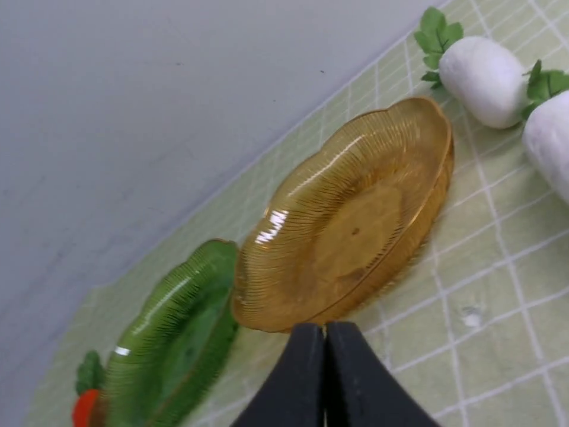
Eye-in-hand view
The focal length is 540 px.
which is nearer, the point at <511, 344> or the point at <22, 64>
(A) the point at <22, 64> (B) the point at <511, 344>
B
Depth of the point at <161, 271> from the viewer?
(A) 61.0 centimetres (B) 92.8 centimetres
B
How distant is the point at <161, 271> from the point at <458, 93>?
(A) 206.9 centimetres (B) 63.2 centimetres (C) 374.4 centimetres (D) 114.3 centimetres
B
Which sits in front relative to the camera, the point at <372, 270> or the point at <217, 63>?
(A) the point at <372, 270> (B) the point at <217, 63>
A
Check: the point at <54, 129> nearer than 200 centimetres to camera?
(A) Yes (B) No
A
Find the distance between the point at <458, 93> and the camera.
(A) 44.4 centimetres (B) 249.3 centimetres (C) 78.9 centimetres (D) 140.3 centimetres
A
